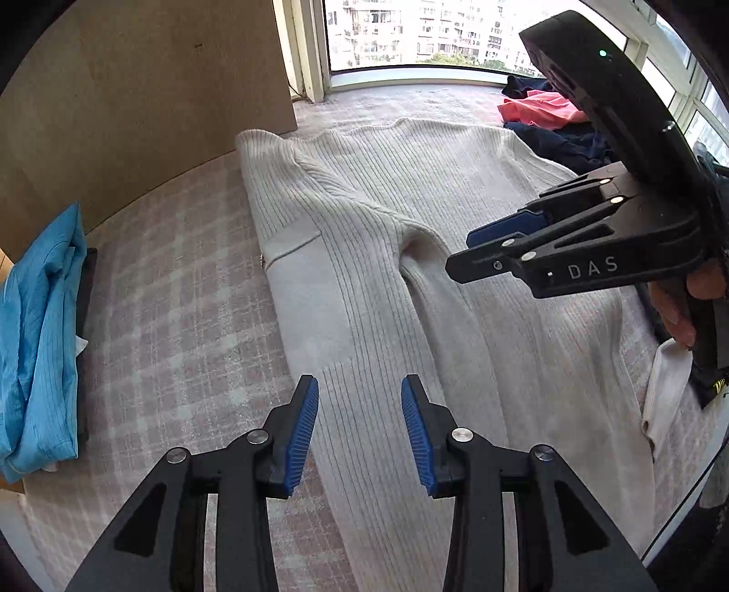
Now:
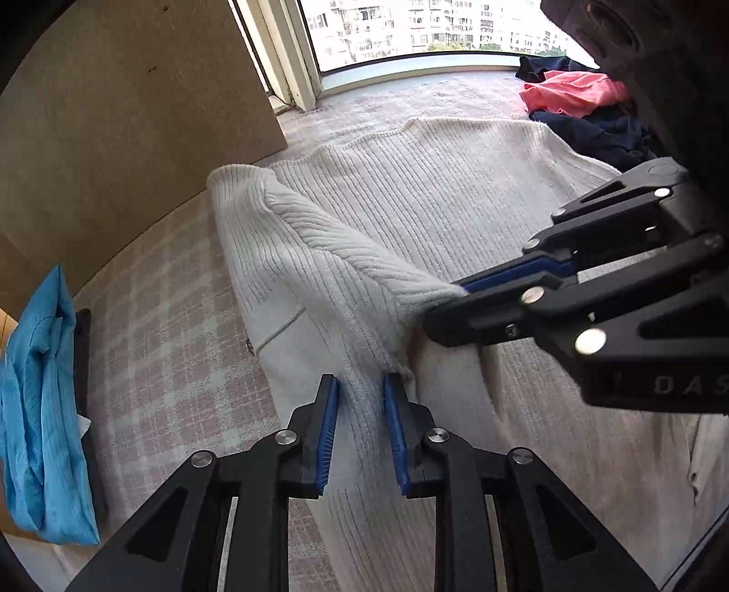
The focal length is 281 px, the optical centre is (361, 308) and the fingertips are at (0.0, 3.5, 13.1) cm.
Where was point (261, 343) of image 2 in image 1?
[277, 255]
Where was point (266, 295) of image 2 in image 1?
[291, 222]
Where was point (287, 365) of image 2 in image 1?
[296, 276]
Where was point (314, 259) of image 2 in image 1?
[339, 202]
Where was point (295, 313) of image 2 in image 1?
[312, 236]
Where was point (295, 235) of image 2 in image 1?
[319, 186]
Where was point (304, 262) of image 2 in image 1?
[331, 202]
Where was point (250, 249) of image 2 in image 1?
[277, 190]
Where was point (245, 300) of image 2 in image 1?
[270, 224]
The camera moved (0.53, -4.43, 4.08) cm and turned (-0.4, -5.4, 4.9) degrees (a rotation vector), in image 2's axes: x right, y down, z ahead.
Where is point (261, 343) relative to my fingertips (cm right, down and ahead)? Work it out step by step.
Match in image 1: (277, 255)
Lens distortion: small
Without the rotation = (277, 255) rotated by (0.4, 5.4, -4.9) degrees = (301, 260)
Parallax in y = 260 - 343 = -83 px
Pixels from centre = 260 - 308 = -48 px
Depth = (focal length × move down - pixels from centre × move ahead) / parallax = (281 × (-4.43) - (-48) × 4.08) / (-83) = (-1244.83 - (-195.84)) / (-83) = -1048.99 / (-83) = 12.6 cm
Right of the camera ≈ -4.7 cm
Down from the camera ≈ 1.6 cm
Offset = (right, down, depth) - fingertips = (-4.7, 1.6, 12.6) - (0.0, 3.5, 13.1) = (-4.7, -1.9, -0.5) cm
If I closed now, would that point be between the fingertips? no
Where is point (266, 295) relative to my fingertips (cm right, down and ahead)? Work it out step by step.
Match in image 1: (291, 222)
Lens distortion: small
Without the rotation = (291, 222) rotated by (0.4, 5.4, -4.9) degrees = (311, 227)
Parallax in y = 227 - 295 = -68 px
Pixels from centre = 227 - 308 = -81 px
Depth = (focal length × move down - pixels from centre × move ahead) / parallax = (281 × (-4.43) - (-81) × 4.08) / (-68) = (-1244.83 - (-330.48)) / (-68) = -914.35 / (-68) = 13.4 cm
Right of the camera ≈ -4.7 cm
Down from the camera ≈ -0.6 cm
Offset = (right, down, depth) - fingertips = (-4.7, -0.6, 13.4) - (0.0, 3.5, 13.1) = (-4.7, -4.1, 0.3) cm
If I closed now, would that point be between the fingertips? no
